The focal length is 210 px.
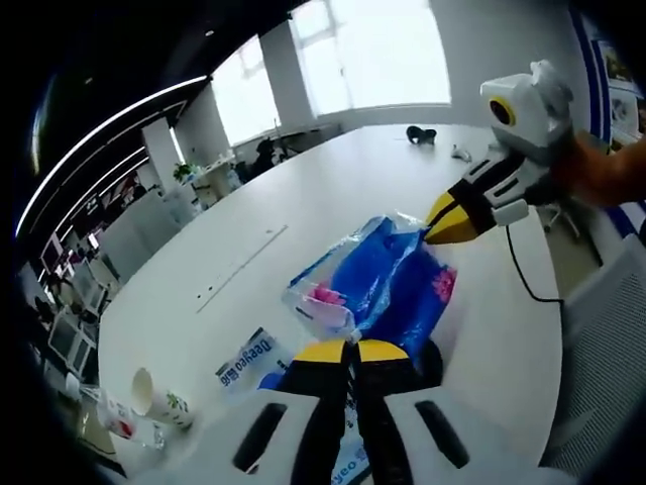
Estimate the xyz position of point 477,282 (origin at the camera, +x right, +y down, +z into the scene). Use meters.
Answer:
(0.192, 0.047, 0.262)

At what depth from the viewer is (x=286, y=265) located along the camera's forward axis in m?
0.389

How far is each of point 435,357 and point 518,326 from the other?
0.399 ft

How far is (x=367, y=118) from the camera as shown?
208.7cm

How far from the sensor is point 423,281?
166 mm

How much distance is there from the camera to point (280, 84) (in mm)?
2223

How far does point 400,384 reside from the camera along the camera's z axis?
0.209 feet

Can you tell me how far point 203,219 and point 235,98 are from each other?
353.7 cm

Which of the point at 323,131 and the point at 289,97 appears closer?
the point at 323,131

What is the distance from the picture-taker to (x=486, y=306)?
22.9 cm

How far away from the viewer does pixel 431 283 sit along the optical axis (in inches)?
6.48

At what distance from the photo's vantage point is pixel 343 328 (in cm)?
12.6

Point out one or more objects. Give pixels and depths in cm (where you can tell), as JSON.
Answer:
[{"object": "white table", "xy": [303, 203], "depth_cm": 59.0}, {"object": "paper cup", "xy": [155, 395]}, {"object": "clear bottle", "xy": [130, 424]}]

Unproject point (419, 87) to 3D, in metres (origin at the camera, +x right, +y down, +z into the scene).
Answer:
(0.759, -1.635, 1.609)

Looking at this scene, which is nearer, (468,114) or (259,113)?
(468,114)

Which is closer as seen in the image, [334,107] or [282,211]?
[282,211]

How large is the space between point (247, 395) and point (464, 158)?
2.819 feet

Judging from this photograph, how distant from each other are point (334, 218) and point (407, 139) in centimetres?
81.1
